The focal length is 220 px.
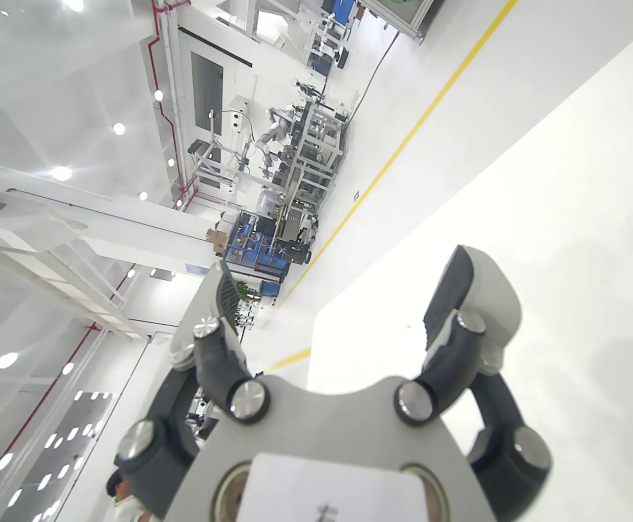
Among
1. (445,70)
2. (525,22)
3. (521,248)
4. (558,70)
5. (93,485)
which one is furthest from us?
(93,485)

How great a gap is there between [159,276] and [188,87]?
5061 millimetres

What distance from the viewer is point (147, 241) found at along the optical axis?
15.188 feet

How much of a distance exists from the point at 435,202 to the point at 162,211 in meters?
5.796

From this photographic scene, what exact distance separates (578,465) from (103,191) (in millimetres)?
6906

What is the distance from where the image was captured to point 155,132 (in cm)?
529.5

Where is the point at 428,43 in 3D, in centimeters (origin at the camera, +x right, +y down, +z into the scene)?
(90.9, -196.4, 215.7)

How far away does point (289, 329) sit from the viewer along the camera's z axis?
12.575ft

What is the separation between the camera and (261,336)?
565.3 centimetres

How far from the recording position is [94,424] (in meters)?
4.934

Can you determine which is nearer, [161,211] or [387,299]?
[387,299]

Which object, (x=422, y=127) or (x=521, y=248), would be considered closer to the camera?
(x=521, y=248)

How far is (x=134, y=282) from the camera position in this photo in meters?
6.063

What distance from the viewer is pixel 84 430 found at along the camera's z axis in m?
4.842

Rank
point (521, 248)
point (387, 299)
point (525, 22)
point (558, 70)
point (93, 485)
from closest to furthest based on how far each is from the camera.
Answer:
point (521, 248)
point (387, 299)
point (558, 70)
point (525, 22)
point (93, 485)

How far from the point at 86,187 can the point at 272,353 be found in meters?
4.898

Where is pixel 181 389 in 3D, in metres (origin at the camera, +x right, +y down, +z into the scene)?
(-0.050, 0.048, 0.072)

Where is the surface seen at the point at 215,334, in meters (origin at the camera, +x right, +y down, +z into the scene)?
(-0.043, 0.033, 0.079)

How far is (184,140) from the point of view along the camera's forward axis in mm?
5969

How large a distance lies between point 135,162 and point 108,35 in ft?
7.910

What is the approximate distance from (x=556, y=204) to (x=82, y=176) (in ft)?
21.363

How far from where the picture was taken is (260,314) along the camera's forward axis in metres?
6.410

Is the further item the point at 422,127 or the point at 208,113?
the point at 208,113
